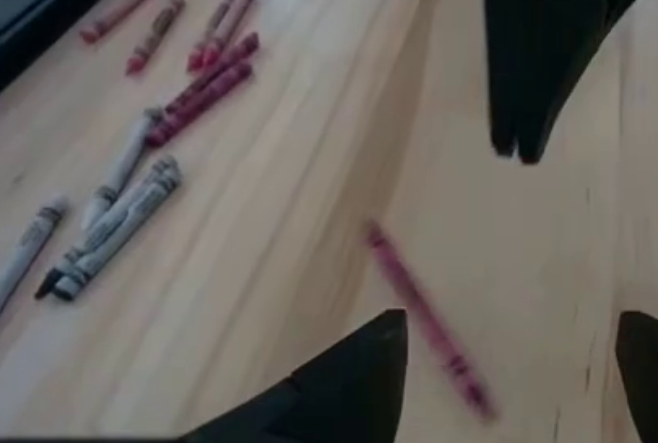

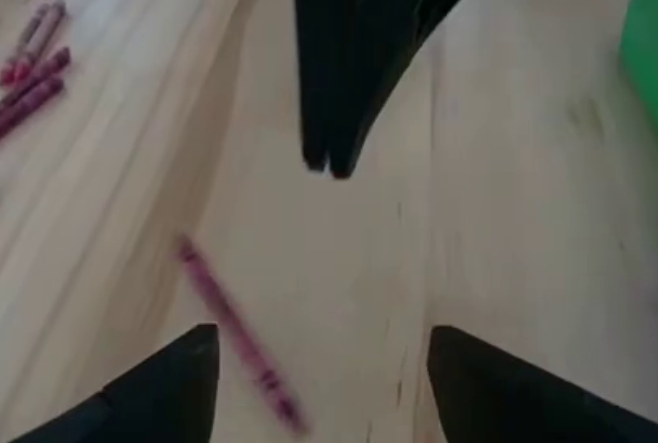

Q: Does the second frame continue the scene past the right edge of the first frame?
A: yes
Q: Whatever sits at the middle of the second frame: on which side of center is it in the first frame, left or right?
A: right
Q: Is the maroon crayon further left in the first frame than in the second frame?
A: no
